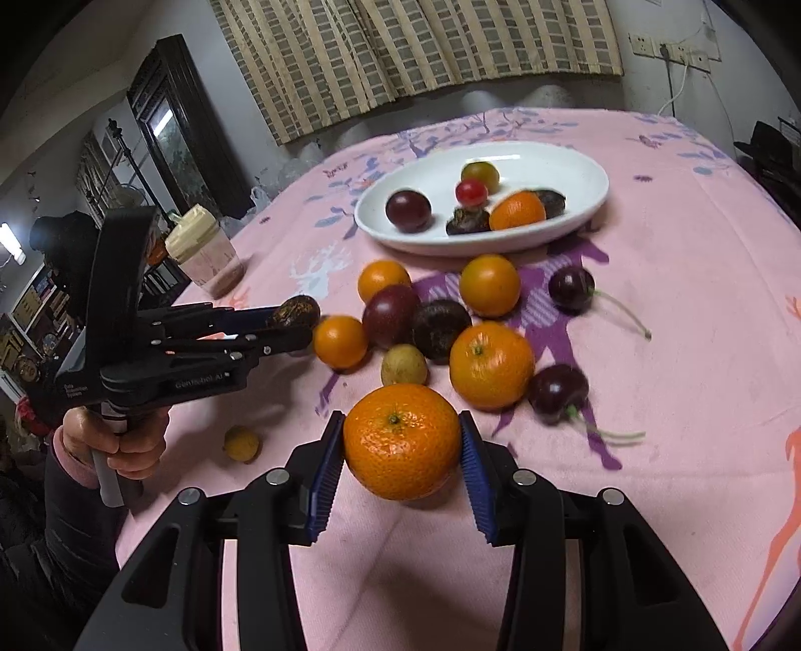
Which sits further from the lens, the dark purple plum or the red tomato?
The red tomato.

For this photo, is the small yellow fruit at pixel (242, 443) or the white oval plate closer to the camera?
The small yellow fruit.

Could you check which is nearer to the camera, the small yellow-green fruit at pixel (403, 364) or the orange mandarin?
The orange mandarin.

